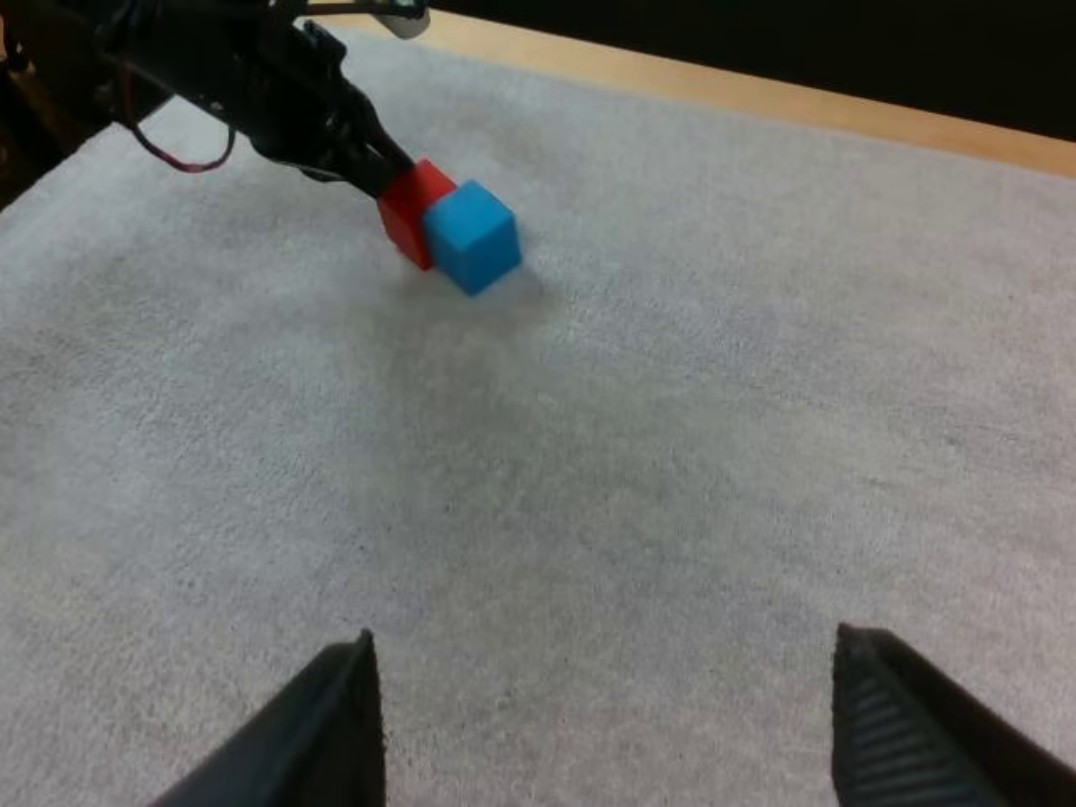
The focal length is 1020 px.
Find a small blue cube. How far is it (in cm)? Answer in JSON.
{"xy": [473, 236], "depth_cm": 55.7}
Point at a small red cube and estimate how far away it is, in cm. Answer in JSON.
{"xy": [416, 189], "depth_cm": 58.1}
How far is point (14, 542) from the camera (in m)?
0.537
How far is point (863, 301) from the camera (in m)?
0.539
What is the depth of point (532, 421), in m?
0.528
